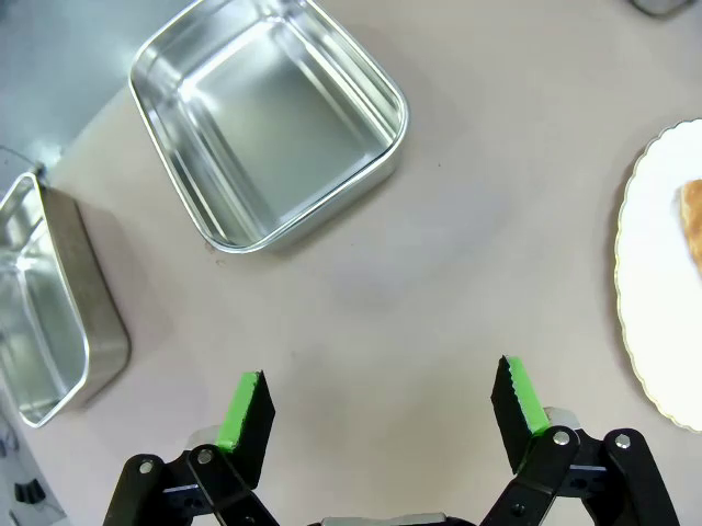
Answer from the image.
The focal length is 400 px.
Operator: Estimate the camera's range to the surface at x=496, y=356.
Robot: 22.3cm
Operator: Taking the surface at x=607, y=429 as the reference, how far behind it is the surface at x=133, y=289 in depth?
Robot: 6.3cm
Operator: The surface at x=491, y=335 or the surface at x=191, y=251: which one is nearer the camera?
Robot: the surface at x=491, y=335
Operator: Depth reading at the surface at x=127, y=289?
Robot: 27.0cm
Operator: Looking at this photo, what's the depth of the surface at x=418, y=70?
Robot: 24.5cm
